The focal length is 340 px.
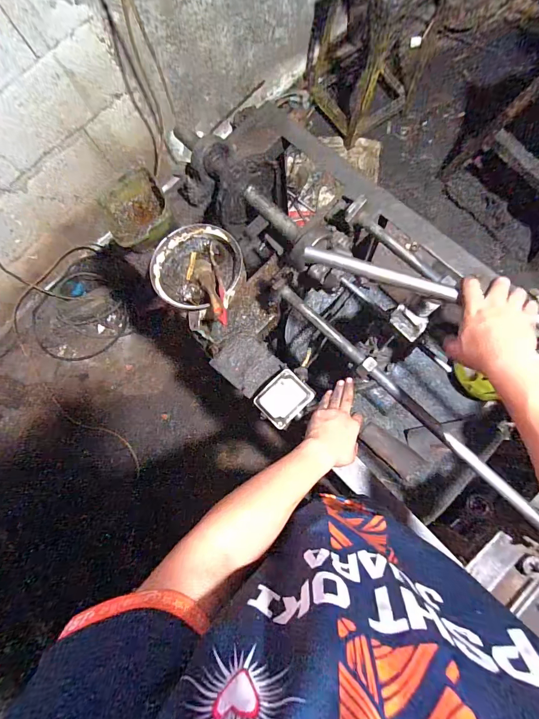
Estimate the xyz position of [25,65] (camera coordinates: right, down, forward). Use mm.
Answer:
(-653, -784, 918)

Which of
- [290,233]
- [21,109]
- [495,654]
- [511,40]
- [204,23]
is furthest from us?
[511,40]

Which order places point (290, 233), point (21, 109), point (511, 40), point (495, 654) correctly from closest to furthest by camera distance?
point (495, 654) < point (290, 233) < point (21, 109) < point (511, 40)

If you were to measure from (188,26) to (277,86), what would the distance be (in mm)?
550

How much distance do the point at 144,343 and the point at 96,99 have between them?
0.836 meters

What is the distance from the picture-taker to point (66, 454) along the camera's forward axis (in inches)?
54.72

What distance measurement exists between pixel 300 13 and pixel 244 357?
155.3 centimetres

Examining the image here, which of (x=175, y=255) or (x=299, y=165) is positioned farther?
(x=299, y=165)

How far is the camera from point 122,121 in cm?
117.4

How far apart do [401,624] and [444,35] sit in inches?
85.41

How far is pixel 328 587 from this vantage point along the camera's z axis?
0.268m

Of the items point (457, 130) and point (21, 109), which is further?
point (457, 130)

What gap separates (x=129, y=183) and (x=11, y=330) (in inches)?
43.70

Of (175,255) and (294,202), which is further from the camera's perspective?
(294,202)

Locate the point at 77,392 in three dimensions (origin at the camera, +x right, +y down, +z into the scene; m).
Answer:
(-0.805, 0.138, 1.444)

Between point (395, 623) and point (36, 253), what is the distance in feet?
5.189

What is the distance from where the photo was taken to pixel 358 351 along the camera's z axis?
59.2cm

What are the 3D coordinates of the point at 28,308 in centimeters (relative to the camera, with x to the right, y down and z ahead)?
(-101.8, -21.6, 144.9)

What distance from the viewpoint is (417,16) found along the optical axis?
1573mm

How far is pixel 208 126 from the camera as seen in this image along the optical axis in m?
1.432

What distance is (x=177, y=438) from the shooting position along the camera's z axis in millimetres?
1411

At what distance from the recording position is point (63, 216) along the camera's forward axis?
1.296 meters

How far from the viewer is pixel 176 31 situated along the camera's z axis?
1112mm
